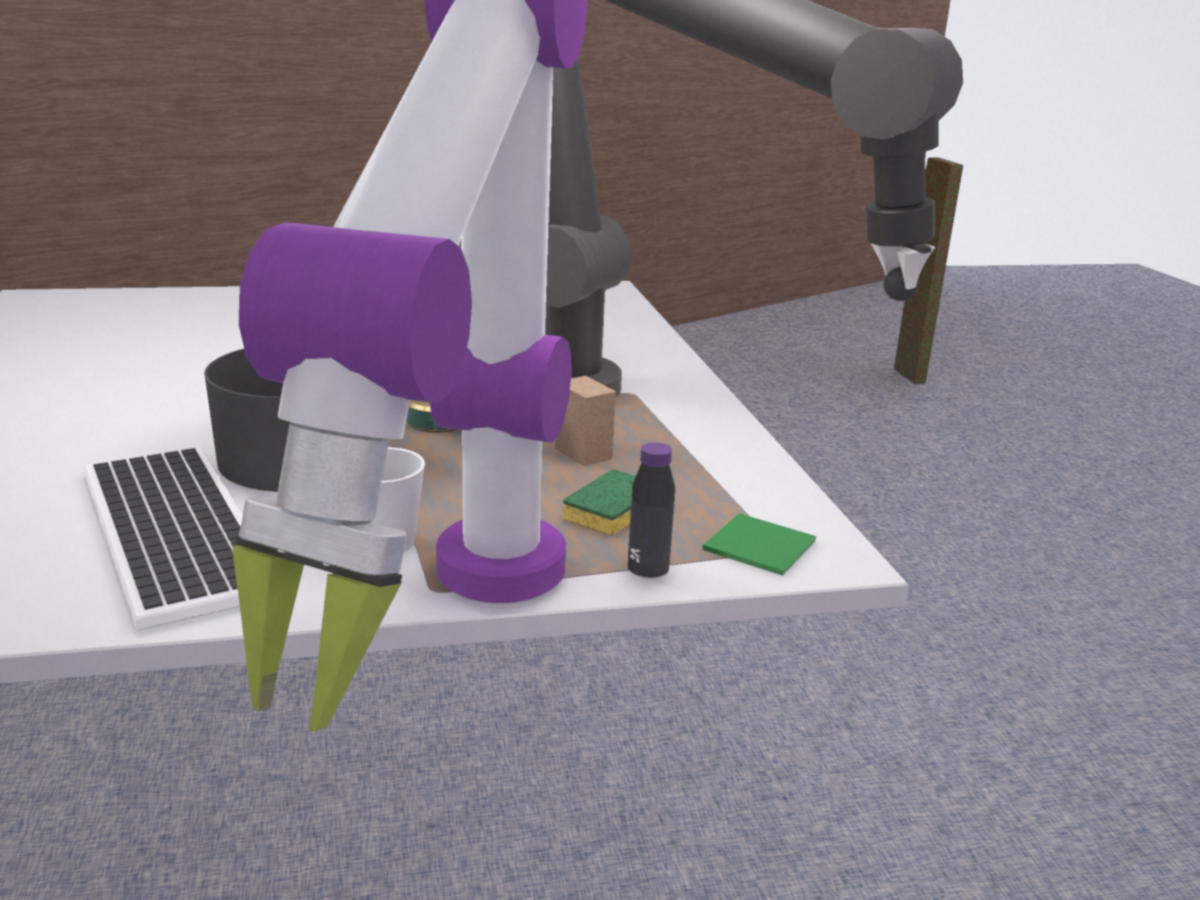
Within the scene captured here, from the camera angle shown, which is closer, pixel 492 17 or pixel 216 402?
pixel 492 17

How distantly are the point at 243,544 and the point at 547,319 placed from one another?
86.4 centimetres

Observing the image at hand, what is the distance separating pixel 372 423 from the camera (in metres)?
0.612

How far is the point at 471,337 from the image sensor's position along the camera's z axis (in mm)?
930

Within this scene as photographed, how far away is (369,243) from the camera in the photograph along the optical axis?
60.3 centimetres

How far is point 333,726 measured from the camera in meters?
2.208

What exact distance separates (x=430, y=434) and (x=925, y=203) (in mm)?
658

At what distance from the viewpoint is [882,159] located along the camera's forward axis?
1.155 metres

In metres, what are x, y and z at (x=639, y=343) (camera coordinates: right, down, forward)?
(0.065, -0.176, 1.753)

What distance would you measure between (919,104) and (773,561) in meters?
0.487

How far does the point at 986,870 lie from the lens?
1.916 metres

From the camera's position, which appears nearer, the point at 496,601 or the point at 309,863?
the point at 496,601

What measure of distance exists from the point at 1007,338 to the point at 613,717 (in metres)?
3.483

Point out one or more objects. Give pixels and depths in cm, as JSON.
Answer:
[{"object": "keyboard", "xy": [168, 533], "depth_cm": 106.4}, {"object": "bottle", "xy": [652, 513], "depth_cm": 102.4}]

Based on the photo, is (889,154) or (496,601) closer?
(496,601)

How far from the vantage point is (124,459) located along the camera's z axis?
1218 mm

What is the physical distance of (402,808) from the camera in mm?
1998

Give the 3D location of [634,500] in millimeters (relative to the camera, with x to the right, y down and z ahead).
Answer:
(34, 49, 1031)
